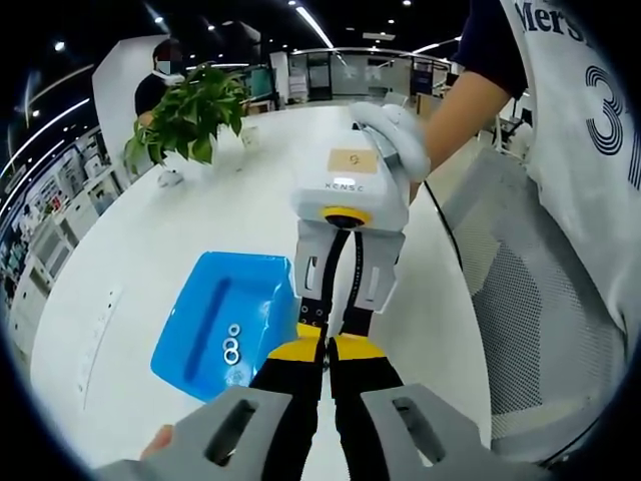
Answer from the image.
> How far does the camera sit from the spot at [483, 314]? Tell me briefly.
The spot at [483, 314] sits 0.253m from the camera.
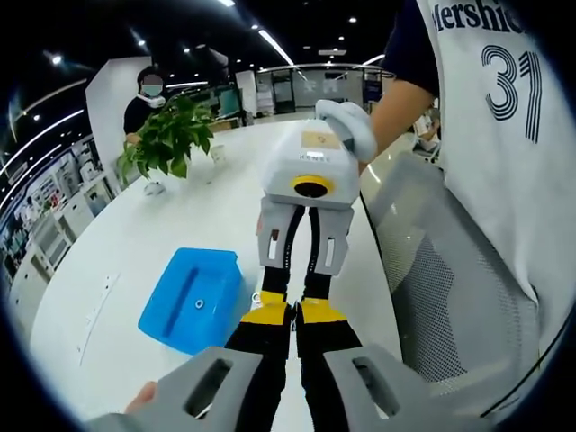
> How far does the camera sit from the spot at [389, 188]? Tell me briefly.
The spot at [389, 188] sits 0.358m from the camera.
